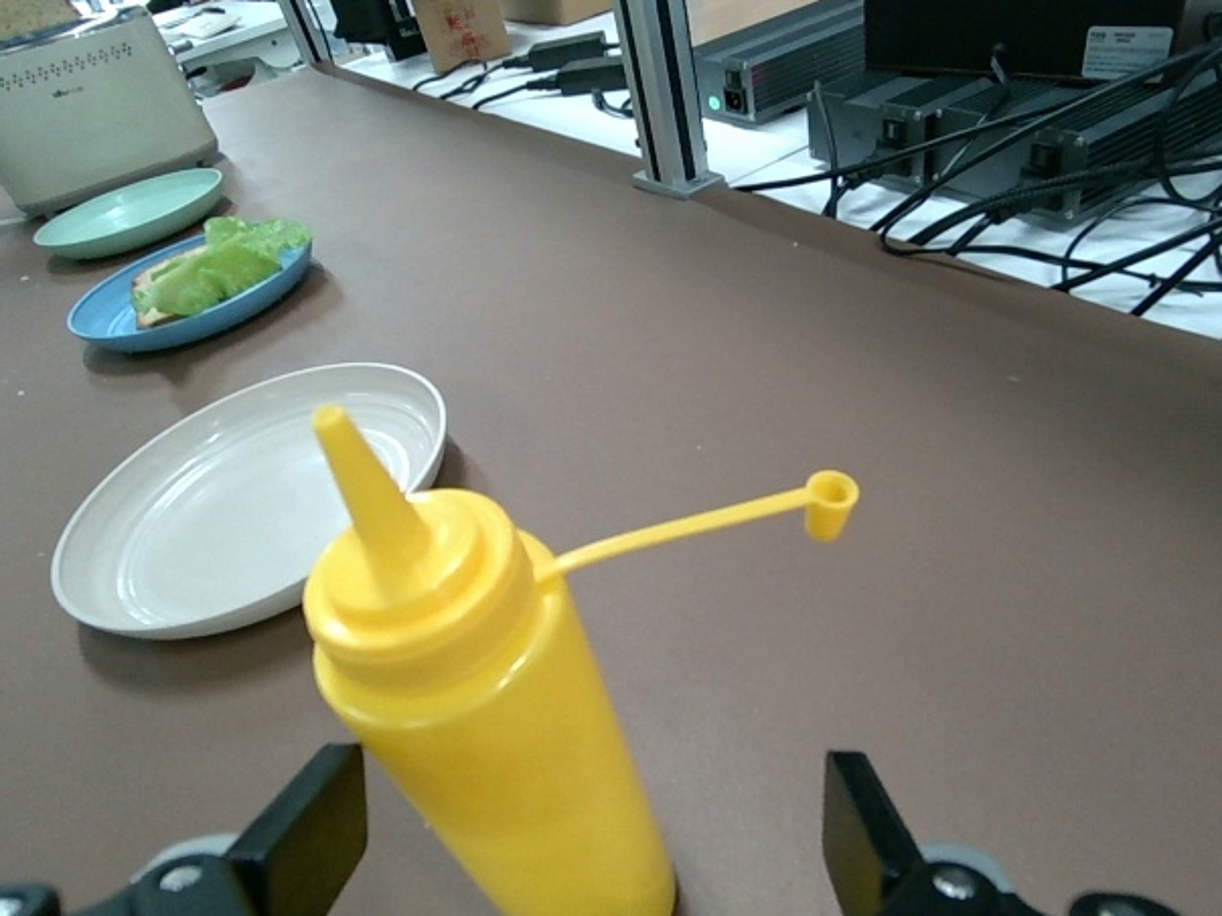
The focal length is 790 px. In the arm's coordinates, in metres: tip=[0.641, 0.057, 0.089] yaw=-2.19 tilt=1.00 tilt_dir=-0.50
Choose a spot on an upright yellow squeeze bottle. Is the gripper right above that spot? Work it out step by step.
Upright yellow squeeze bottle: pixel (497, 744)
Spot straight below the gripper: (602, 767)
Gap right in the picture ≈ -0.010 m
Gap up in the picture ≈ -0.013 m (as if seen from straight overhead; perspective puts the point's pixel above the landing spot)
Picture right, in the arm's axes = (cos(yaw), sin(yaw)) = (cos(-2.19), sin(-2.19)) = (-0.580, -0.814)
Picture up, in the arm's axes = (-sin(yaw), cos(yaw)) = (0.814, -0.580)
Move = gap right · picture right + gap up · picture up = -0.010 · (-0.580, -0.814) + (-0.013) · (0.814, -0.580) = (-0.005, 0.016) m
Target = tip + move = (0.641, 0.057) + (-0.005, 0.016) = (0.636, 0.073) m
Length of the move = √((-0.005)² + 0.016²) = 0.017 m
Lined up (within 0.02 m)? 0.017 < 0.02, so yes
